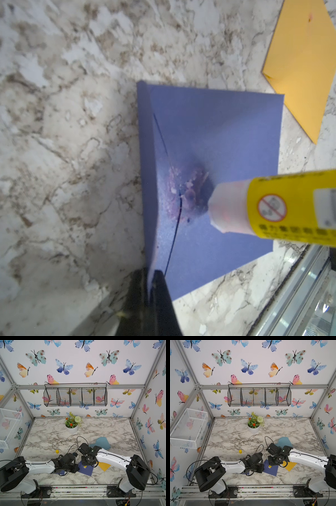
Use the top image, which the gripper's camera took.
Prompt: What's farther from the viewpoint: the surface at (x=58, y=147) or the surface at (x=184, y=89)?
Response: The surface at (x=184, y=89).

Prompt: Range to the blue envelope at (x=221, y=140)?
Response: 11.2 centimetres.

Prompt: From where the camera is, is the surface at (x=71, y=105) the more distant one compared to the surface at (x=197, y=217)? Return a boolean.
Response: False

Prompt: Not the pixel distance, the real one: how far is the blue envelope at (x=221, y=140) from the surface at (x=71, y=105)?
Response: 7.9 centimetres.

